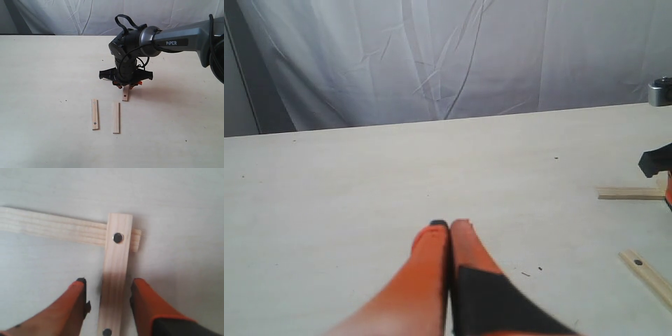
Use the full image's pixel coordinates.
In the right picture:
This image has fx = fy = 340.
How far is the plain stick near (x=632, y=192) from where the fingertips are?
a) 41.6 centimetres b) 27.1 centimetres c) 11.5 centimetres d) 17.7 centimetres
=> a) 41.6 centimetres
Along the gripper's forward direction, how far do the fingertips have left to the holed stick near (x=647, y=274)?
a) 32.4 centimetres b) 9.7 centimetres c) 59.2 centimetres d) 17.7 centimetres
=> d) 17.7 centimetres
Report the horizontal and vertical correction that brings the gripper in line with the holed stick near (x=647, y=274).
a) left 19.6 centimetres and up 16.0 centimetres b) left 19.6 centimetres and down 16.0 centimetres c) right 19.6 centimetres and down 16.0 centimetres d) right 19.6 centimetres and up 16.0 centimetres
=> c) right 19.6 centimetres and down 16.0 centimetres
